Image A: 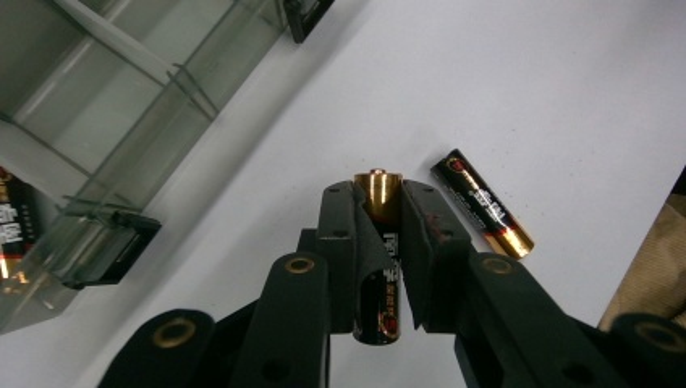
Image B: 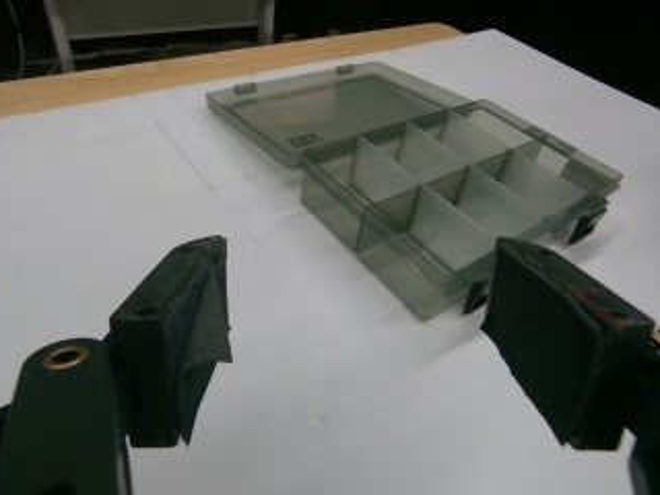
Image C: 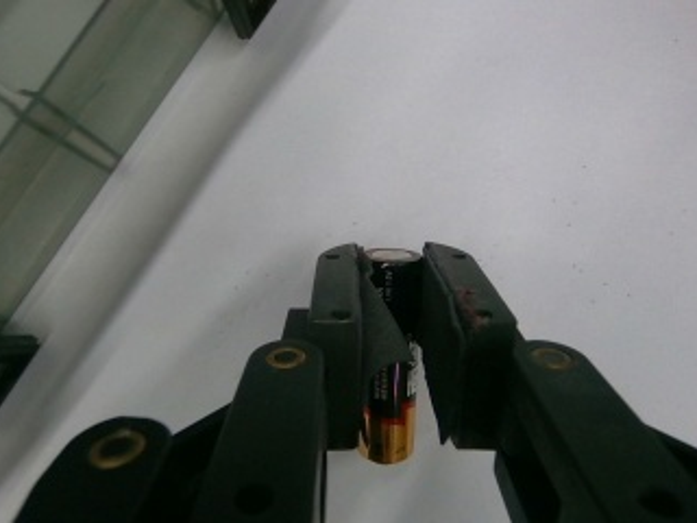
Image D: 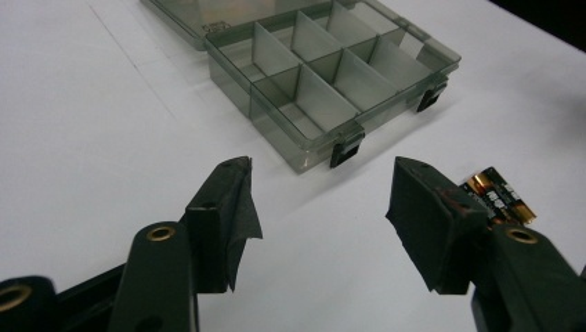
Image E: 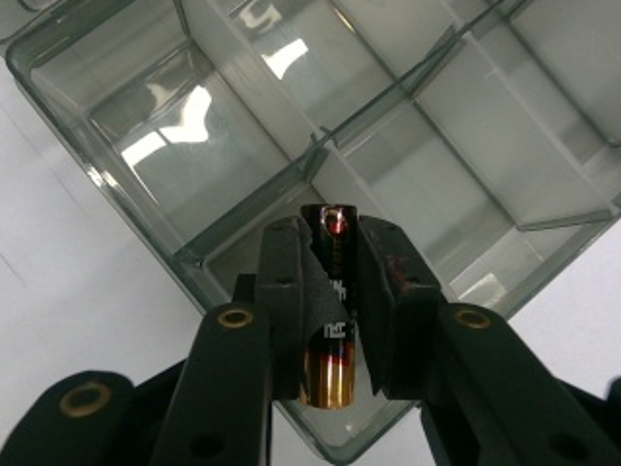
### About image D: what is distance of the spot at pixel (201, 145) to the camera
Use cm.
22.3

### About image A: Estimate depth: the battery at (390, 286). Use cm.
9.2

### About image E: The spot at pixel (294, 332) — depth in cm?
7.2

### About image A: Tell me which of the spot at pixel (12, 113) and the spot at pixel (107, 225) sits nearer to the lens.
spot at pixel (107, 225)

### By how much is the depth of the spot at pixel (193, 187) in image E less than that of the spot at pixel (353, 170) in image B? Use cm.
19.4

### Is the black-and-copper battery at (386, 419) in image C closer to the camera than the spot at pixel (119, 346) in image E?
Yes.

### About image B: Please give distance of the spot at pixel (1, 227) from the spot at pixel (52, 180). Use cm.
5.1

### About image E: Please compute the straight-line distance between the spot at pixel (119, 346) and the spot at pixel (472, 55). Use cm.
13.6

